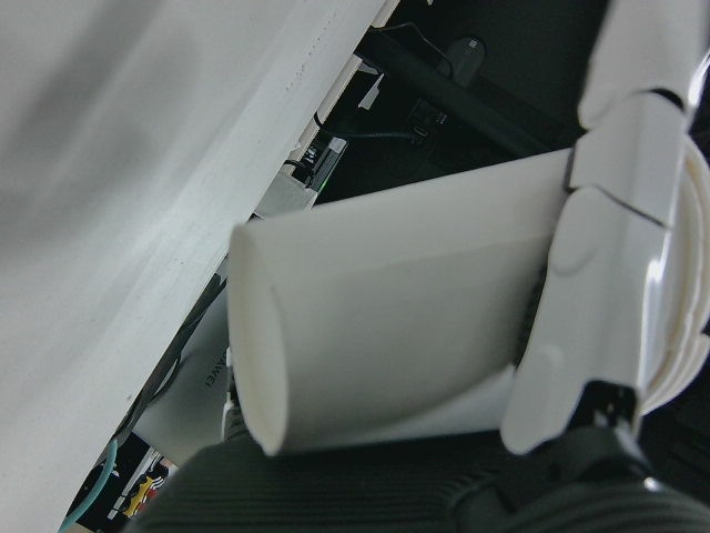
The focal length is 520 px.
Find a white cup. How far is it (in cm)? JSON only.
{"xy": [388, 300], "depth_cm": 10.5}
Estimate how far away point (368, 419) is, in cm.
11.1
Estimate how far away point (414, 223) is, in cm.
11.0
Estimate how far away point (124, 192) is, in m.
0.175
